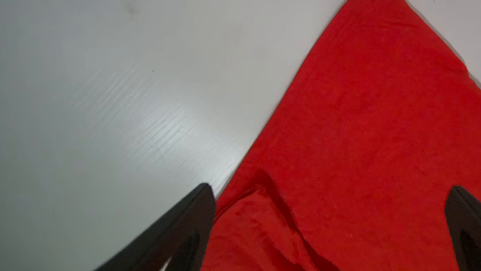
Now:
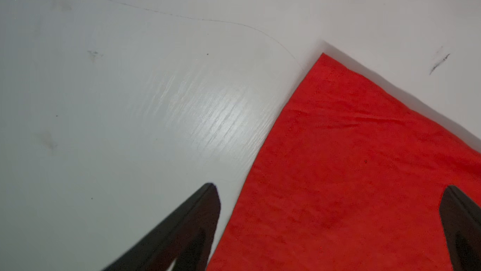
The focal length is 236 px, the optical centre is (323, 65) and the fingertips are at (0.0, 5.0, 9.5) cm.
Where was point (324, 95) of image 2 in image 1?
[371, 1]
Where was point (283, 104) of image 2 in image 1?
[342, 4]
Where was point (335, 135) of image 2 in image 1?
[373, 33]
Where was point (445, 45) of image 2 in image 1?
out of view
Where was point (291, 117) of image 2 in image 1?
[346, 14]
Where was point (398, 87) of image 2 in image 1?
[416, 5]
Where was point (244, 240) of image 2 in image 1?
[290, 123]
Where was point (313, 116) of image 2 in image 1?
[361, 16]
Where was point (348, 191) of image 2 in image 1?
[375, 81]
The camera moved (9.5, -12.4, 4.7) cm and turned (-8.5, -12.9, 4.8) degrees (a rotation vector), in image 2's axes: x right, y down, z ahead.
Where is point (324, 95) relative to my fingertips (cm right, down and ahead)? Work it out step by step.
Same point in image 1: (371, 1)
Lens distortion: small
Without the rotation = (371, 1) rotated by (8.5, 12.9, -4.8) degrees = (427, -52)
Parallax in y = -52 - 95 = -147 px
Pixels from centre = -52 - 65 = -117 px
Depth = (focal length * move down - pixels from centre * move ahead) / parallax = (236 * (-12.4) - (-117) * 4.7) / (-147) = (-2926.4 - (-549.9)) / (-147) = -2376.5 / (-147) = 16.2 cm
Right of the camera: about 0.1 cm
Down from the camera: about 1.9 cm
From the fingertips = (right, down, depth) - fingertips = (0.1, 1.9, 16.2) - (0.0, 5.0, 9.5) = (0.1, -3.1, 6.7) cm
Is that point where the fingertips would close? no
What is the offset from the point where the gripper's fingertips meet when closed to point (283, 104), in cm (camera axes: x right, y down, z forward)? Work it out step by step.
Same point in image 1: (342, 4)
Lens distortion: small
Without the rotation = (342, 4) rotated by (8.5, 12.9, -4.8) degrees = (393, -43)
Parallax in y = -43 - 104 = -147 px
Pixels from centre = -43 - 65 = -108 px
Depth = (focal length * move down - pixels from centre * move ahead) / parallax = (236 * (-12.4) - (-108) * 4.7) / (-147) = (-2926.4 - (-507.6)) / (-147) = -2418.8 / (-147) = 16.5 cm
Right of the camera: about -2.8 cm
Down from the camera: about 2.5 cm
From the fingertips = (right, down, depth) - fingertips = (-2.8, 2.5, 16.5) - (0.0, 5.0, 9.5) = (-2.8, -2.5, 7.0) cm
Is that point where the fingertips would close? no
